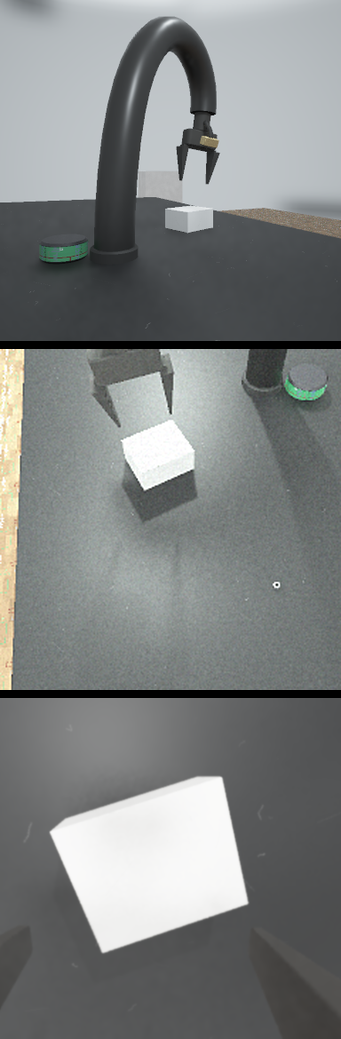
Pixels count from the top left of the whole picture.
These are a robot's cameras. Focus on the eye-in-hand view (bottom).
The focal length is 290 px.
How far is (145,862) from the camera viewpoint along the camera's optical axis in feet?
0.594

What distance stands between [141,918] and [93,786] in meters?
0.105

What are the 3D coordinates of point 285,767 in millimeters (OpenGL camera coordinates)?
(93, 82, -236)

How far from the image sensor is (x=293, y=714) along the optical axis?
224 millimetres

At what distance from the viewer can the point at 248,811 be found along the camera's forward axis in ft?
0.793

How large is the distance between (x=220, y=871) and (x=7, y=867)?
164mm

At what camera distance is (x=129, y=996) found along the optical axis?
0.278m

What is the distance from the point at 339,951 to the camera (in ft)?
1.006

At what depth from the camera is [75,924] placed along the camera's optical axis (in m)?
0.245

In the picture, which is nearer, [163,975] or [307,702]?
[307,702]

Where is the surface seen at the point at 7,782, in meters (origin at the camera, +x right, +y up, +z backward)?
(-0.118, 0.062, -0.202)

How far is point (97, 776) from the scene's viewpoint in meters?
0.212

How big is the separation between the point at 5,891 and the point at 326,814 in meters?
0.278

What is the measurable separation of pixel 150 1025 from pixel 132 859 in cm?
20.2

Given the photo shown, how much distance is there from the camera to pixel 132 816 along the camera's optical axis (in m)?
0.171
